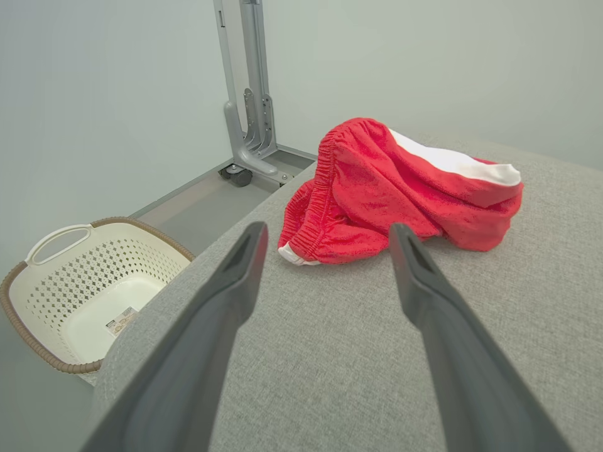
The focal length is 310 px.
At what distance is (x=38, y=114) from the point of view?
529 millimetres

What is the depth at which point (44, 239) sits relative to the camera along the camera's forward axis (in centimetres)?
54.4

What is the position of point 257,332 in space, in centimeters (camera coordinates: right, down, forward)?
(-2.9, 7.2, 21.2)

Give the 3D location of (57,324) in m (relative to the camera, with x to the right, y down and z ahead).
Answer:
(-0.444, 0.180, 0.573)

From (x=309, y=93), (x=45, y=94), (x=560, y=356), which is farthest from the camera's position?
(x=309, y=93)

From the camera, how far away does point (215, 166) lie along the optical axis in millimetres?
920

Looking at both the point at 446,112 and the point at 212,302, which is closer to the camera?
the point at 212,302

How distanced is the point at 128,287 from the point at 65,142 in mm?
312

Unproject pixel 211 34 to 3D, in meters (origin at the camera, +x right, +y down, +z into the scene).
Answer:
(-0.217, -0.467, 0.728)

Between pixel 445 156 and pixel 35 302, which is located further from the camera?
pixel 35 302

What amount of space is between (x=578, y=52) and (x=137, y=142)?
89.1cm

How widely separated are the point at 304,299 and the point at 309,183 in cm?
10.7

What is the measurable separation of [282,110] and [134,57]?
435mm

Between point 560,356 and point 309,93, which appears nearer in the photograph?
point 560,356

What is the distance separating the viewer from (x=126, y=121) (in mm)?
659

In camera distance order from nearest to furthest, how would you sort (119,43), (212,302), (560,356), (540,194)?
(212,302) → (560,356) → (540,194) → (119,43)

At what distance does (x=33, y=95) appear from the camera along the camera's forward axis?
0.511 m

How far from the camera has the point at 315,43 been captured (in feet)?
2.477

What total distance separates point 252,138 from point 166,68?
14.37 inches

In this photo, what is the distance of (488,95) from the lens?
0.600m

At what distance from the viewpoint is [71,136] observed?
58.6 centimetres

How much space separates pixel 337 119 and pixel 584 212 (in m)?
0.665

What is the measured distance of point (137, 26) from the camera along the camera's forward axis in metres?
0.590
